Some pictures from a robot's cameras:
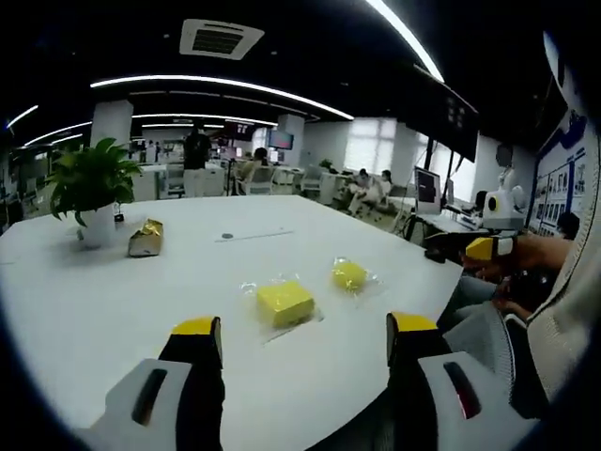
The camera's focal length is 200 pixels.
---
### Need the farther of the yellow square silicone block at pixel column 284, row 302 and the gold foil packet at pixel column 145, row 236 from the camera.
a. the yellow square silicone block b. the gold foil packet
b. the gold foil packet

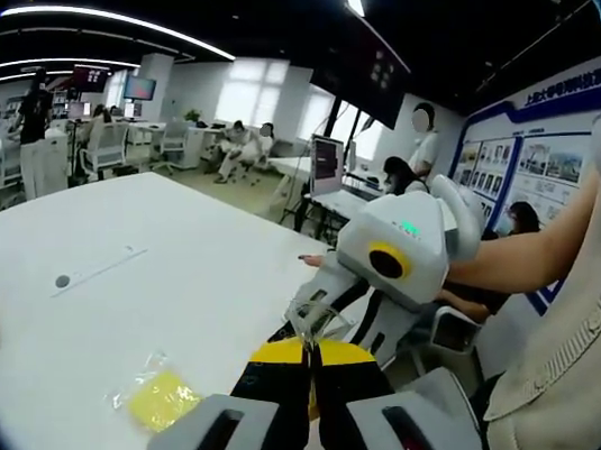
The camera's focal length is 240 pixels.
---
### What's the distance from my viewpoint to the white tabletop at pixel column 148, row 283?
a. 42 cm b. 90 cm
a. 42 cm

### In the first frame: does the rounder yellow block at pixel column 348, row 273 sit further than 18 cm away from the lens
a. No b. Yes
b. Yes

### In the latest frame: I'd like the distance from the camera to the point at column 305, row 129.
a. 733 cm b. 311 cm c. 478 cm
c. 478 cm

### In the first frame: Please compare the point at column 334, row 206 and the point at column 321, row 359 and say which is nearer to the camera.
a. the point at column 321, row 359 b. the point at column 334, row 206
a. the point at column 321, row 359

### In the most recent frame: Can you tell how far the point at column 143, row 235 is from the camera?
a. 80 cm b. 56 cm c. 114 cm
b. 56 cm

